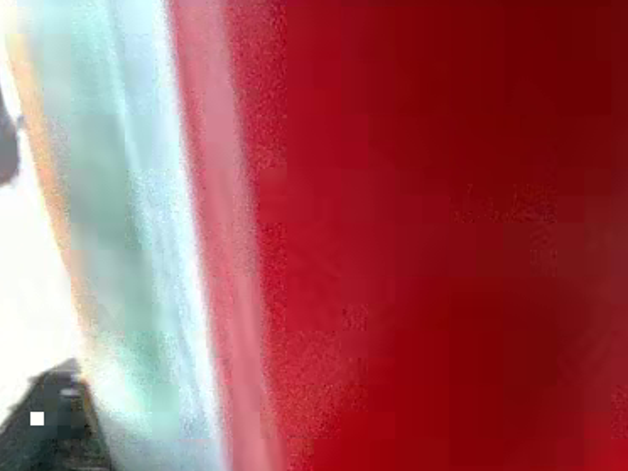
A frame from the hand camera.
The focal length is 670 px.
| the point at (353, 0) depth (from camera) | 4.4 centimeters |
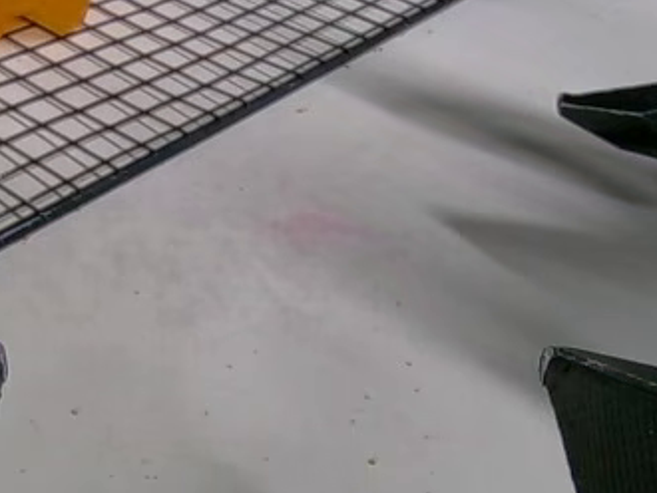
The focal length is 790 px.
| the point at (277, 38) depth (from camera) | 26.2 centimeters |
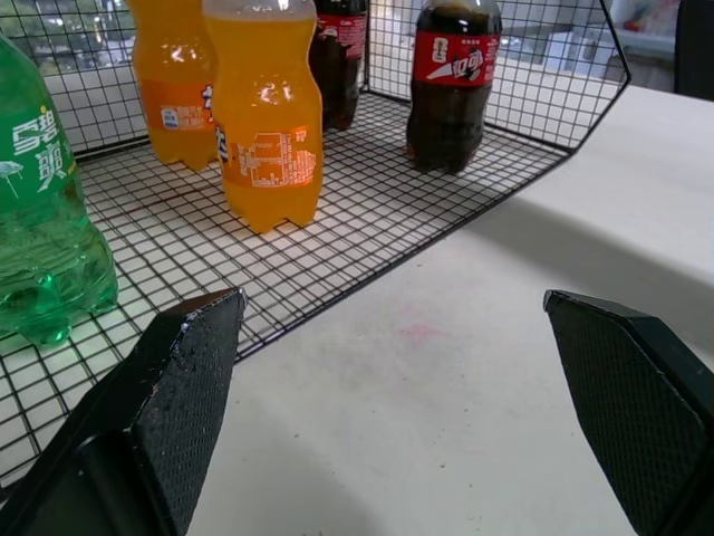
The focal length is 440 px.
| the point at (155, 147) depth (from camera) | 32.8 centimeters |
